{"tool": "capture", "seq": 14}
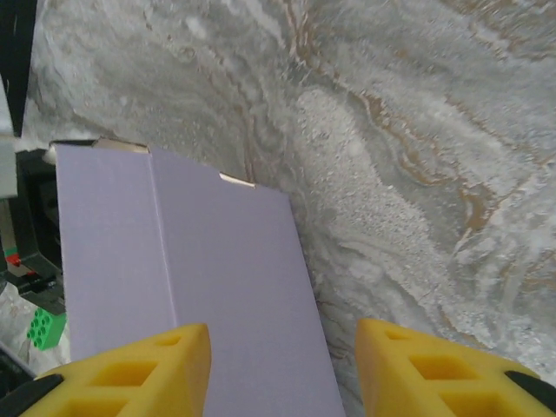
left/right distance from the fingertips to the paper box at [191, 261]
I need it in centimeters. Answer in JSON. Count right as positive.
{"right_cm": -4.2}
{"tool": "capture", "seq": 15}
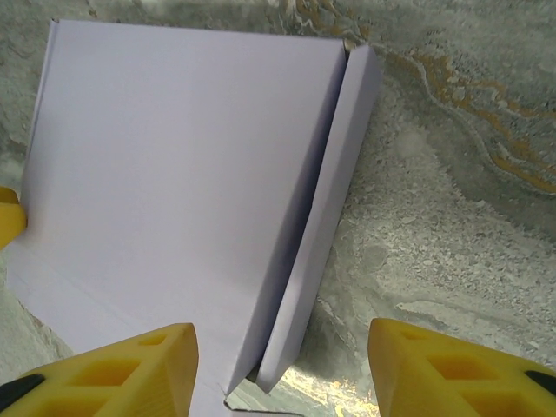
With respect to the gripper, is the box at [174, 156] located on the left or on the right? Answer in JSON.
{"answer": "left"}
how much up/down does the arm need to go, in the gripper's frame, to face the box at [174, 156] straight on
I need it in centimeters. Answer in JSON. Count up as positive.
{"up_cm": 2.8}
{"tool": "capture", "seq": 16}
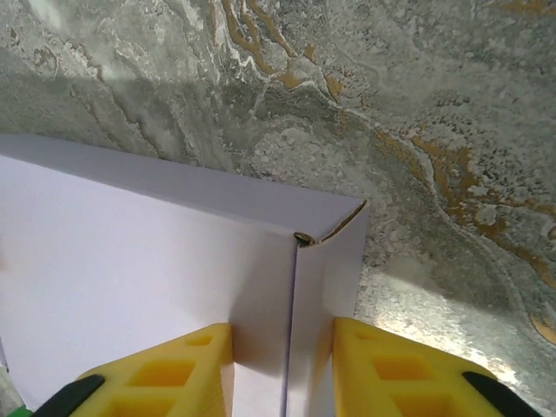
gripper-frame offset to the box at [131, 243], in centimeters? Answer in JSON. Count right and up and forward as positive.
{"right_cm": -4.6, "up_cm": 1.9, "forward_cm": 1.9}
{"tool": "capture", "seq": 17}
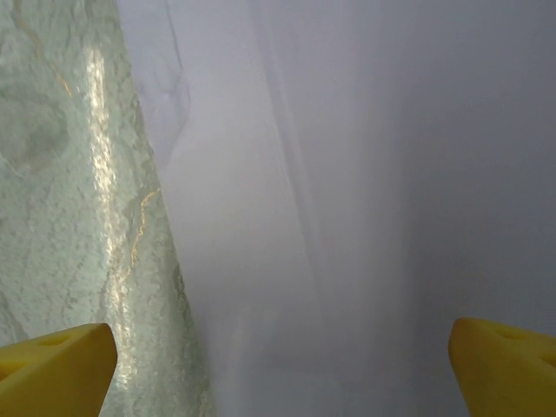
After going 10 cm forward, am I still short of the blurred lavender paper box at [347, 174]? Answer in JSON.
{"answer": false}
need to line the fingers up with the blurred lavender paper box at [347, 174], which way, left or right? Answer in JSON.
{"answer": "right"}
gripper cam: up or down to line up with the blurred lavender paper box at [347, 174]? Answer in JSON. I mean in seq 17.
{"answer": "up"}
